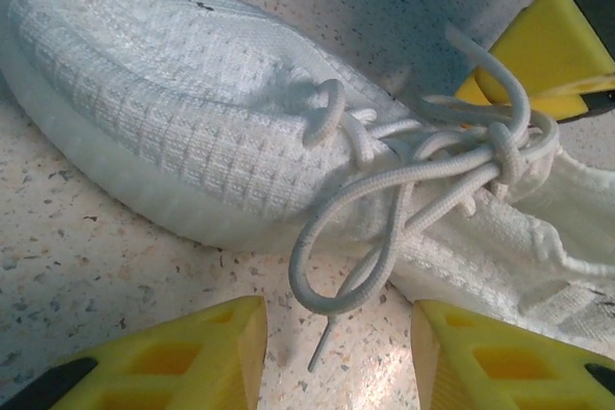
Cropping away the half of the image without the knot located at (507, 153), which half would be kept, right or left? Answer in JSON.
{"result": "right"}

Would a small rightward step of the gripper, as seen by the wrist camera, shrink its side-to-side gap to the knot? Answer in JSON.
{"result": "yes"}

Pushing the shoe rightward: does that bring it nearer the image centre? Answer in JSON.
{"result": "yes"}

